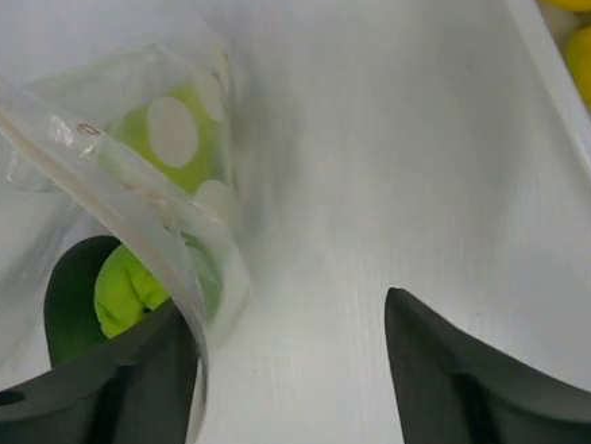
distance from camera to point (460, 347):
98 millimetres.
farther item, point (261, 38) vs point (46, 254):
Point (46, 254).
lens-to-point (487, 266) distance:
299 millimetres.
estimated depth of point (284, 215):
332 millimetres.
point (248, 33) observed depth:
324 millimetres.
